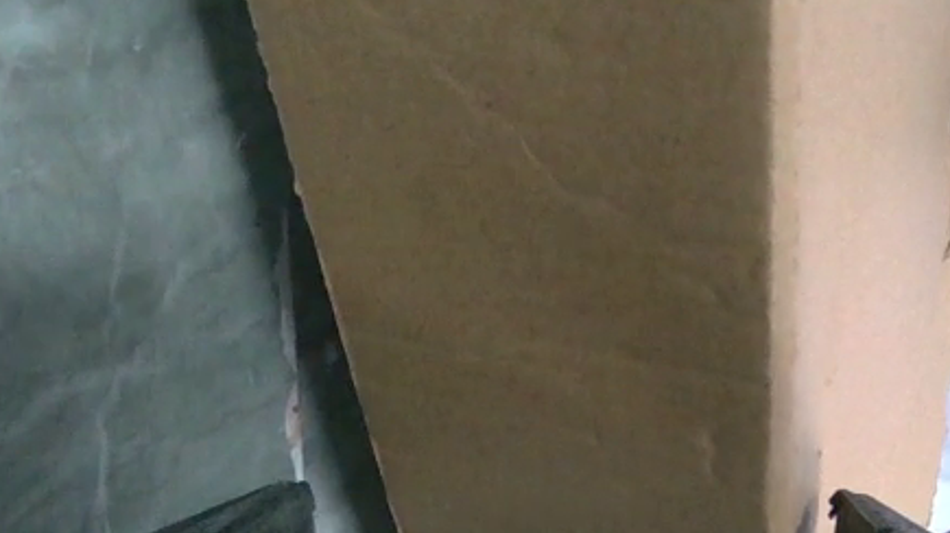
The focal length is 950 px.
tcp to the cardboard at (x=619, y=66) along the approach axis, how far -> 6mm
